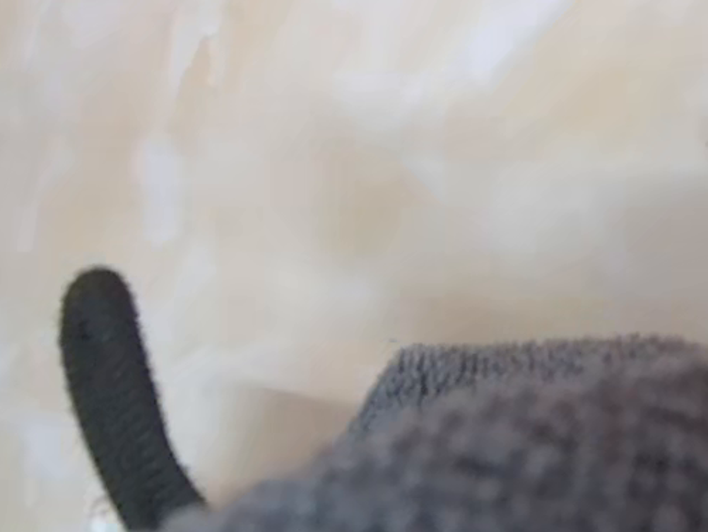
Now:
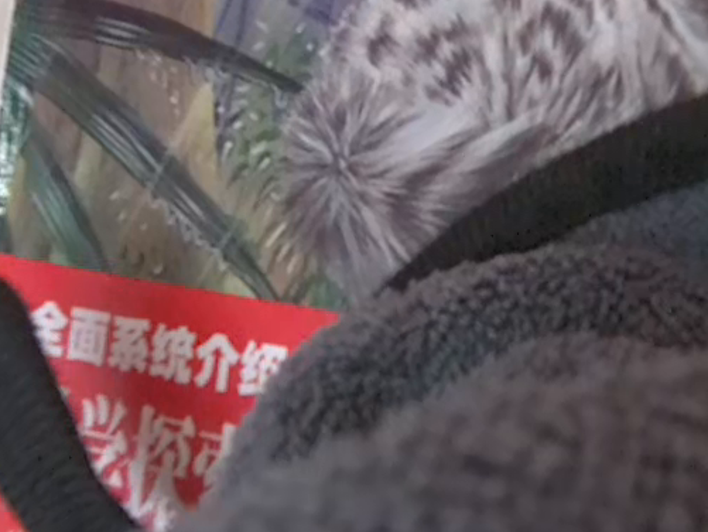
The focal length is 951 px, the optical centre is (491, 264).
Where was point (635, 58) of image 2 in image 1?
out of view
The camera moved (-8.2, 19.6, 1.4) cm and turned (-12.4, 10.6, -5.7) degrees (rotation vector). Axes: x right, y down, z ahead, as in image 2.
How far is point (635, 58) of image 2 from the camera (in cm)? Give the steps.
Match in image 1: out of view, so can't triangulate
Depth ≈ 10.4 cm
